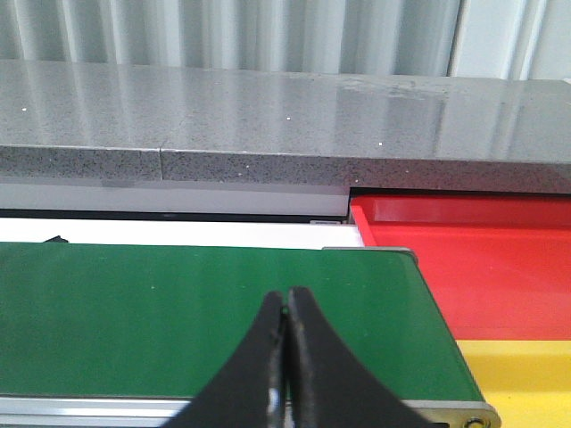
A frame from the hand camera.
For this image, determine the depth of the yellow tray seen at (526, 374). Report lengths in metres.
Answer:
The camera is 0.31 metres from the yellow tray seen at (526, 374).
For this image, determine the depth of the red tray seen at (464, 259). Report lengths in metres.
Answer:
The camera is 0.48 metres from the red tray seen at (464, 259).
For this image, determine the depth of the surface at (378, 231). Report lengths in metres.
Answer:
The camera is 0.53 metres from the surface at (378, 231).
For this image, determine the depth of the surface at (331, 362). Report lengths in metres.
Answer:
The camera is 0.08 metres from the surface at (331, 362).
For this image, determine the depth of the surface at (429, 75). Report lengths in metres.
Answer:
The camera is 0.96 metres from the surface at (429, 75).
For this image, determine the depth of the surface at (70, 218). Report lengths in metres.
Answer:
The camera is 0.55 metres from the surface at (70, 218).
